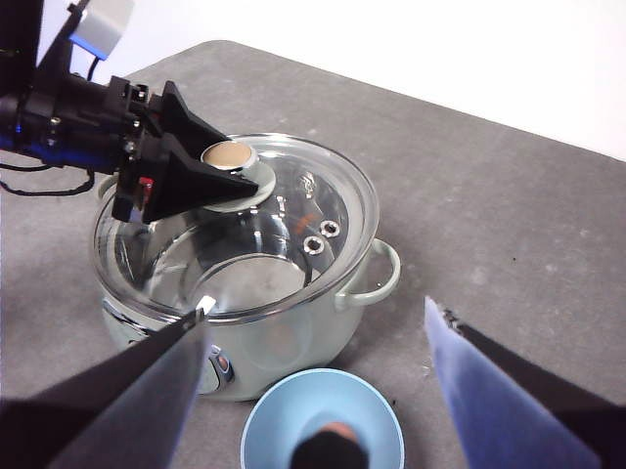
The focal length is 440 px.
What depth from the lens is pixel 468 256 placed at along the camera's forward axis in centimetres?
54.3

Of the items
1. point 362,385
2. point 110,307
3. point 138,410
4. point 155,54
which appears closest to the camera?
point 138,410

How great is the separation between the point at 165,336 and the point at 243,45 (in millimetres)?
1037

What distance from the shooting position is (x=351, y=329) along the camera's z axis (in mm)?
404

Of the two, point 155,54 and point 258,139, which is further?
point 155,54

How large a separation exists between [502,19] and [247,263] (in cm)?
53.1

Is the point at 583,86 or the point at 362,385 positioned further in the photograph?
the point at 583,86

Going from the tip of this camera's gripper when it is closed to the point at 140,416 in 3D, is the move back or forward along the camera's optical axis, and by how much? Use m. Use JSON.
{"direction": "back", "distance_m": 0.045}

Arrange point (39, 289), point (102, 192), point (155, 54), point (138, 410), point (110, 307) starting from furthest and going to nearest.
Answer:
1. point (155, 54)
2. point (39, 289)
3. point (102, 192)
4. point (110, 307)
5. point (138, 410)

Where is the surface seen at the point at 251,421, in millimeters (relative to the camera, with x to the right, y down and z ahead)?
(-52, 143, 336)

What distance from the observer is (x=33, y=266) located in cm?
52.6

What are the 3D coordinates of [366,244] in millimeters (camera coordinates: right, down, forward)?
(37, 9, 358)

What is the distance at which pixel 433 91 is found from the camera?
31.76 inches

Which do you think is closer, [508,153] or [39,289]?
[39,289]

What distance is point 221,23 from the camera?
1.018 m

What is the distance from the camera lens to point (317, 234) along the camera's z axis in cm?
43.6

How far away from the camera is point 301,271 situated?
0.470m

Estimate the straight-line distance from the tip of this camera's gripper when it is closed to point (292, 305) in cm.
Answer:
19.0

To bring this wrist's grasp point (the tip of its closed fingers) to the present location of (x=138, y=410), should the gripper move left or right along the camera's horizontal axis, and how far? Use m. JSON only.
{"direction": "left", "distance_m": 0.036}

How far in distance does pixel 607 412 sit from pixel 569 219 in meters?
0.599

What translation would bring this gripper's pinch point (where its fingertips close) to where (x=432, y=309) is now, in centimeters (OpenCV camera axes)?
(3.5, -0.2, 0.5)

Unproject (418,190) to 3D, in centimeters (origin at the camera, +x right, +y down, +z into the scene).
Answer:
(14.0, -6.2, 63.5)

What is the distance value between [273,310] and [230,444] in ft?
0.479

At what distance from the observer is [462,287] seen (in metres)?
0.508

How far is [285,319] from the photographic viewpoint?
0.327 m

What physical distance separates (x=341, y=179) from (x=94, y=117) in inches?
8.36

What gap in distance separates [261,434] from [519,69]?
649mm
